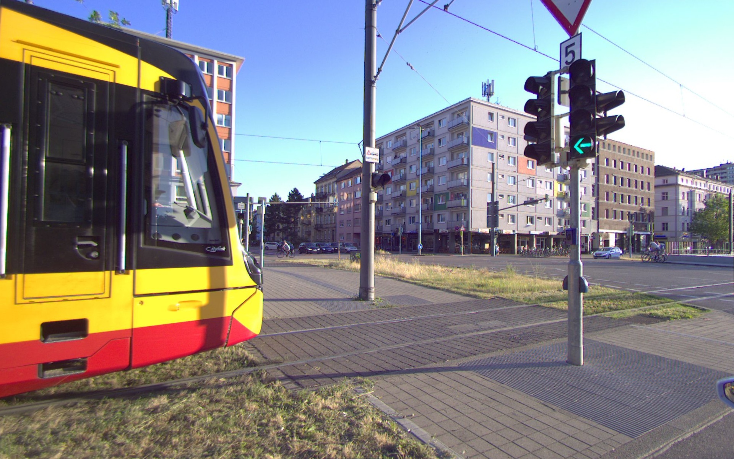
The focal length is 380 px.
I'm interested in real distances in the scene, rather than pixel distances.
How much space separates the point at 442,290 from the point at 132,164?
8448mm

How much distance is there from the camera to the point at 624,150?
74.1m

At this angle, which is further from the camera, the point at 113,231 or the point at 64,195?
the point at 64,195

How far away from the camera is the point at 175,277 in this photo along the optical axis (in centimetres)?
358

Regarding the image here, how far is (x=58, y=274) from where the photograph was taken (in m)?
3.02

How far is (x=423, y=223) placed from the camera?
2321 inches

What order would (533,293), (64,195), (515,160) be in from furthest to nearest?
(515,160), (533,293), (64,195)

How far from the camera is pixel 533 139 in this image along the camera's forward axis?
15.7 feet

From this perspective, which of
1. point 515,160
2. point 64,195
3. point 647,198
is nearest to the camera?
point 64,195

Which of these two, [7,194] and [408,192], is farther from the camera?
[408,192]

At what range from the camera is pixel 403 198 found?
66681 mm

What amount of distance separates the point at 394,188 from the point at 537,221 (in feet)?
80.7

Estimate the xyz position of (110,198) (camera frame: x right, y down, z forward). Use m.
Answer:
(-2.30, -0.29, 3.33)

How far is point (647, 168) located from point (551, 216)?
34.0 m

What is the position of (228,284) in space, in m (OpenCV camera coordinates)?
(-1.46, 0.52, 3.91)

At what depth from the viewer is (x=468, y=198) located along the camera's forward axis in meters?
52.2

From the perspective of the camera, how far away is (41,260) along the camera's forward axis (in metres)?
2.97

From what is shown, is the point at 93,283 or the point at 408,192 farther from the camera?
the point at 408,192

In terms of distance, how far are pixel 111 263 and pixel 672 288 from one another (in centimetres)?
1482

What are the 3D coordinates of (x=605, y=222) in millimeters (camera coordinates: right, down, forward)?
(43701, -1671, 69691)

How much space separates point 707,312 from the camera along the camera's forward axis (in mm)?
7980

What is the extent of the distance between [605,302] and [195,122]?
9.71 metres

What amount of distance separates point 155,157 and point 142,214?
230cm
